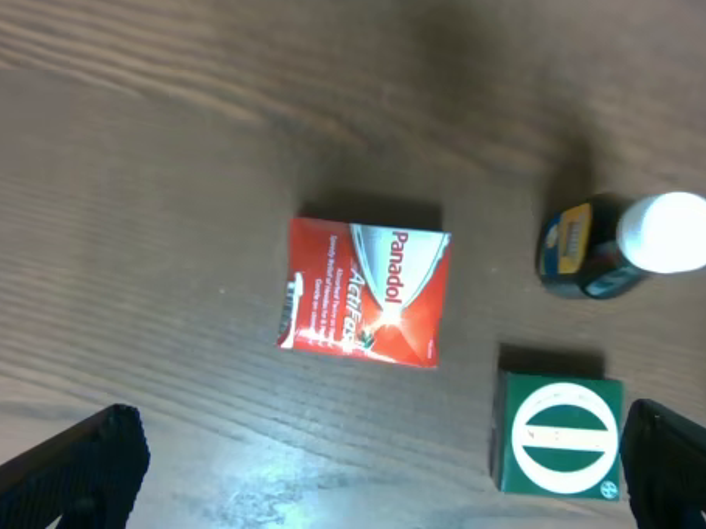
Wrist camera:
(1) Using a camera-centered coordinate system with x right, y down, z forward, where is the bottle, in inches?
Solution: (4.1, -0.2, 8.4)
